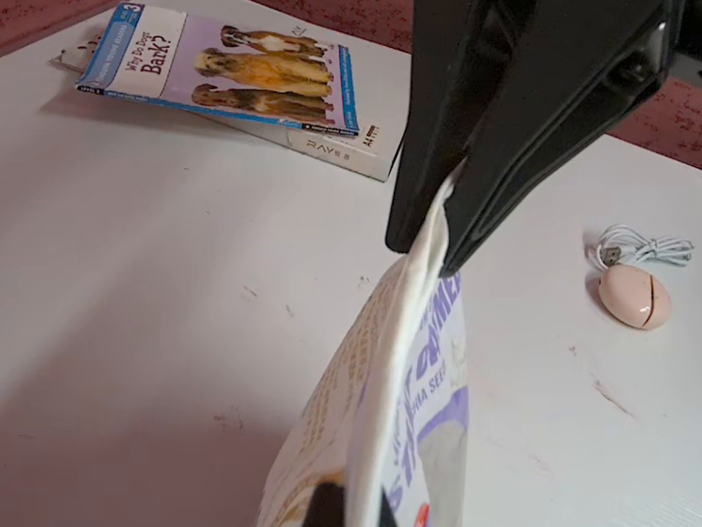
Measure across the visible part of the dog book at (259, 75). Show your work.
Actual size ≈ 22.7 cm
Opposite edges: (99, 44), (354, 94)
Apparent size = √((354 - 99)² + (94 - 44)²) = 260 px
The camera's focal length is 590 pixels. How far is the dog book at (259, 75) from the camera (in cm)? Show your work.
Depth = focal length · actual size / apparent size = 590 · 22.7 / 260 = 51.5 cm
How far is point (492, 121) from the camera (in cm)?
13.2
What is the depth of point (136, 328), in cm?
33.9
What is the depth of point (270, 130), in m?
0.502
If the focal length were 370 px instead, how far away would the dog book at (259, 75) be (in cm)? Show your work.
Depth = focal length · actual size / apparent size = 370 · 22.7 / 260 = 32.3 cm
